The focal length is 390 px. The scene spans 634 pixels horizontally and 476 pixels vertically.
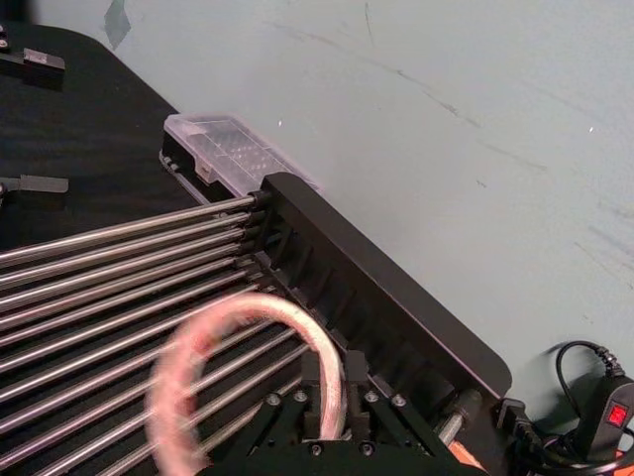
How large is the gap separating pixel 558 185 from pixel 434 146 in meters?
0.096

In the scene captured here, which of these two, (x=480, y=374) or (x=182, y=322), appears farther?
(x=182, y=322)

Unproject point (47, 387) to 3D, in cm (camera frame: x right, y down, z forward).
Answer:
(-14.9, 7.8, 21.1)

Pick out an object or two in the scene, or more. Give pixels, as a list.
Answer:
- ring (238, 367)

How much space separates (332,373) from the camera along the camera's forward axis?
0.174 meters

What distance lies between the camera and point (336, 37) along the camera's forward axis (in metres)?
0.350

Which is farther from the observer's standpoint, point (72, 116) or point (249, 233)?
point (72, 116)

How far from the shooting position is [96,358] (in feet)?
0.746

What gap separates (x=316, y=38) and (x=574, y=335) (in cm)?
33.2

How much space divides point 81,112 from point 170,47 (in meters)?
0.150

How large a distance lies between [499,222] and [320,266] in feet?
0.466

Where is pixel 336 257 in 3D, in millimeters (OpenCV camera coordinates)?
(11, 9, 268)

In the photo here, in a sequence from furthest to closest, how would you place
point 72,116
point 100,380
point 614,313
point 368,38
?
point 72,116 > point 368,38 > point 614,313 > point 100,380

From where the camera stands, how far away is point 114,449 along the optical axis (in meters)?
0.200

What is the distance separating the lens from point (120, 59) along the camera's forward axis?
1.946ft

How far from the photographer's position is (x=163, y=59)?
52.5 cm

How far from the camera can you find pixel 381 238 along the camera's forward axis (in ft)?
1.230

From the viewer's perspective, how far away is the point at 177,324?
26.5 centimetres
